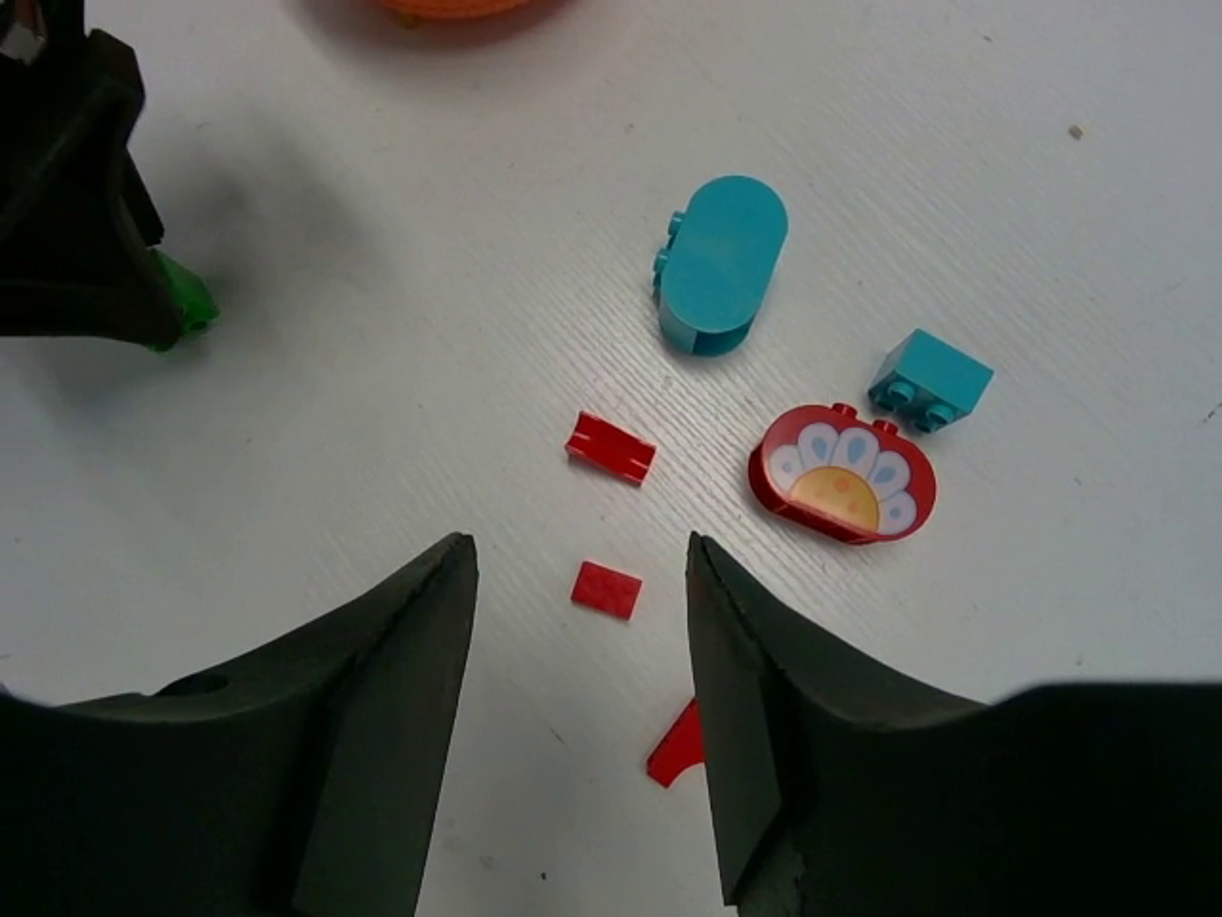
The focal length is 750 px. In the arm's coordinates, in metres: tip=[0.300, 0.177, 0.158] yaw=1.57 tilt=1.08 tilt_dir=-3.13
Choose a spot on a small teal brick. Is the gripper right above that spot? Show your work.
Small teal brick: pixel (930, 383)
Spot straight below the gripper: (603, 581)
Error right in the picture ≈ 0.117 m
Error up in the picture ≈ 0.070 m
Picture right, in the arm's axes = (cos(yaw), sin(yaw)) = (cos(1.57), sin(1.57)) = (0.001, 1.000)
Picture up, in the arm's axes = (-sin(yaw), cos(yaw)) = (-1.000, 0.001)
Move = error right × picture right + error up × picture up = 0.117 × (0.001, 1.000) + 0.070 × (-1.000, 0.001) = (-0.070, 0.117) m
New position = tip + move = (0.300, 0.177) + (-0.070, 0.117) = (0.230, 0.294) m
Distance to move = √((-0.070)² + 0.117²) = 0.136 m
Lined up (within 0.02 m)? 0.136 ≥ 0.02, so no
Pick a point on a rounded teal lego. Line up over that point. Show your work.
Rounded teal lego: pixel (715, 266)
Spot straight below the gripper: (603, 581)
Error right in the picture ≈ 0.041 m
Error up in the picture ≈ 0.114 m
Picture right, in the arm's axes = (cos(yaw), sin(yaw)) = (cos(1.57), sin(1.57)) = (0.001, 1.000)
Picture up, in the arm's axes = (-sin(yaw), cos(yaw)) = (-1.000, 0.001)
Move = error right × picture right + error up × picture up = 0.041 × (0.001, 1.000) + 0.114 × (-1.000, 0.001) = (-0.114, 0.041) m
New position = tip + move = (0.300, 0.177) + (-0.114, 0.041) = (0.186, 0.218) m
Distance to move = √((-0.114)² + 0.041²) = 0.121 m
Lined up already (within 0.02 m)? 0.121 ≥ 0.02, so no
